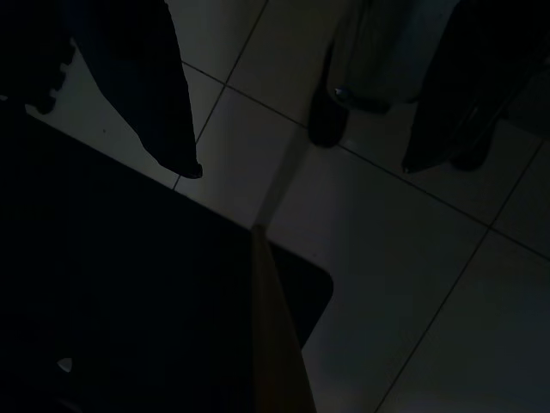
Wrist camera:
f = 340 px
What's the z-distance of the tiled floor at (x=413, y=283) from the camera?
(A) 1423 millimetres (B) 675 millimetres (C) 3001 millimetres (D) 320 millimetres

(B)

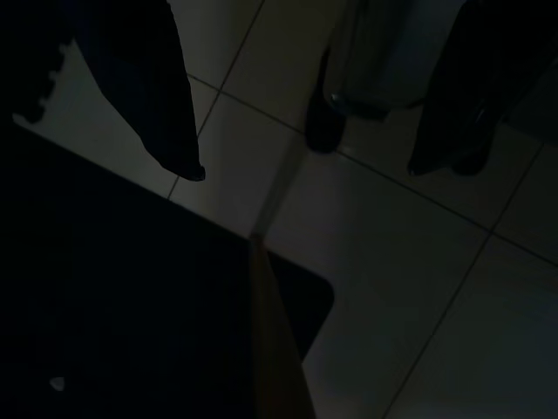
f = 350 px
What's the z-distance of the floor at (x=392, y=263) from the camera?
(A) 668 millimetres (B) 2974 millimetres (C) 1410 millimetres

(A)

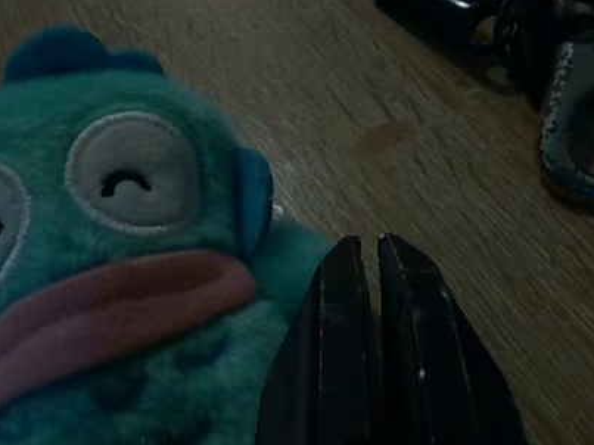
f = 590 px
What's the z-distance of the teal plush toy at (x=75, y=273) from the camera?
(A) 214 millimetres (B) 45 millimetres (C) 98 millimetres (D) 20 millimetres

(C)

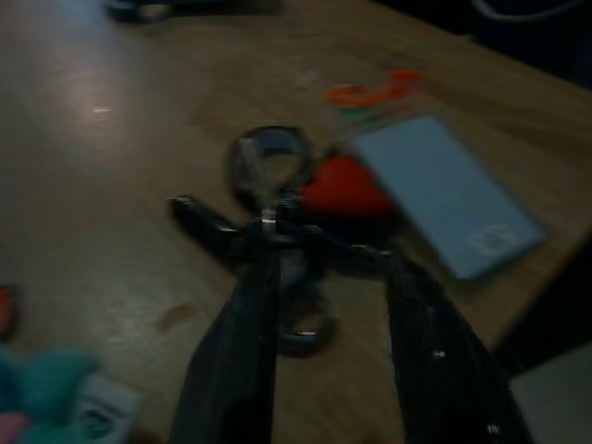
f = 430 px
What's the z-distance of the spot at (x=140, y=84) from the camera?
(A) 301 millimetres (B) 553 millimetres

(A)

